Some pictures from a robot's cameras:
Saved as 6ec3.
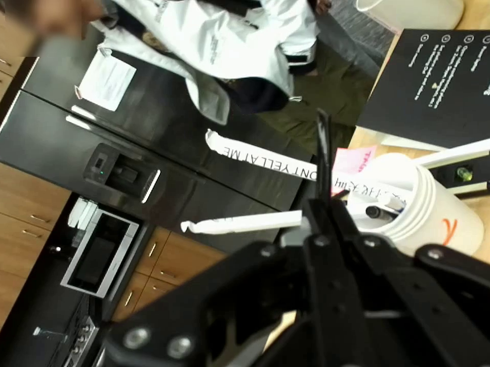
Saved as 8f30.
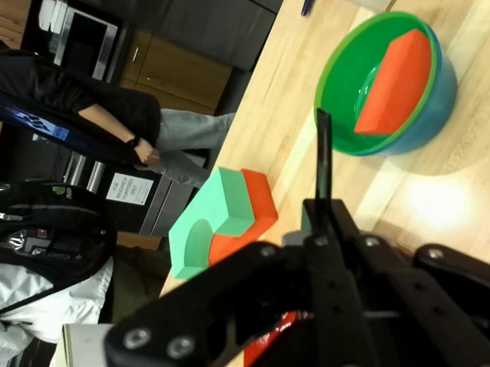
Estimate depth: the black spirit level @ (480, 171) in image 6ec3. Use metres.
0.37 m

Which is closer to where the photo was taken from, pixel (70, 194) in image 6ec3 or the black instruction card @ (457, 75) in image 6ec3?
the black instruction card @ (457, 75) in image 6ec3

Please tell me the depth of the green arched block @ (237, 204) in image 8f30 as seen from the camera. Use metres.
0.43 m

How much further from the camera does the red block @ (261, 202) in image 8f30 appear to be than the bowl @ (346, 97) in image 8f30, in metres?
0.09 m

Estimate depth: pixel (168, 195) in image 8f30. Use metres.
2.97 m

